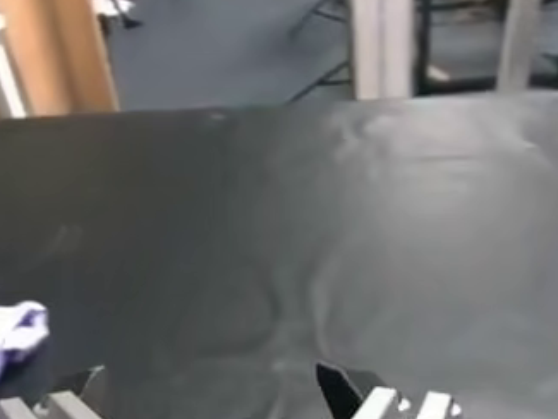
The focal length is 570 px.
Prompt: Which would the camera see as farther away: the surface at [402, 38] or the surface at [430, 93]?
Response: surface at [430, 93]

Prompt: How far is the surface at [163, 91] from where the picture was taken (m)? Digits only.
Response: 2.91

Prompt: What's the distance to the surface at [280, 284] from the camera position (m)? Digits only.
Response: 0.38

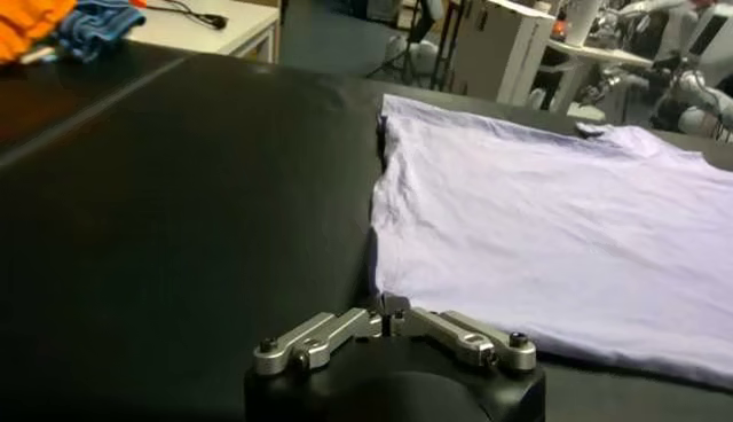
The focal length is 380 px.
Prompt: Which would the camera see as farther away: the surface at [401, 104] or the surface at [486, 68]?
Response: surface at [486, 68]

Prompt: How far is the shirt near [550, 217] from where the picture was taken (m)? Digits only.
Response: 0.36

Prompt: What's the distance to the surface at [68, 123] from the camera position (m)? Digits only.
Response: 0.37

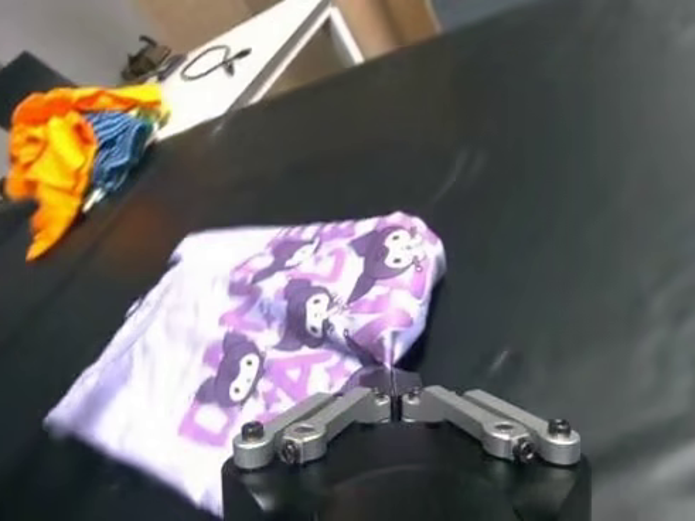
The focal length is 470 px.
Prompt: Which would the camera see as farther away: the shirt near [282, 319] or the surface at [540, 490]?
Response: shirt near [282, 319]

Prompt: How far is the surface at [636, 394] from where the picture was taken (m)? Digits only.
Response: 0.17

Prompt: What's the distance to the surface at [647, 361] from the camera position (m)? Digits only.
Response: 0.18

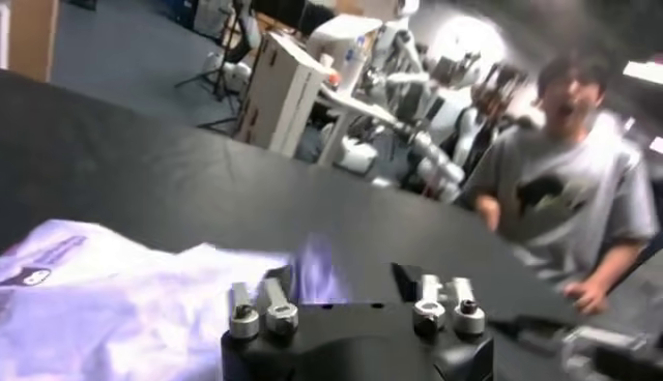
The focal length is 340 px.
Prompt: Which would the camera see as farther away: the surface at [319, 168] or the surface at [342, 220]?
Response: surface at [319, 168]

Prompt: How far is the surface at [638, 240] from where the picture was taken (m)? Digits only.
Response: 1.05

Prompt: What's the distance to the surface at [56, 41] from the camera position (m)? Digits only.
Response: 2.73

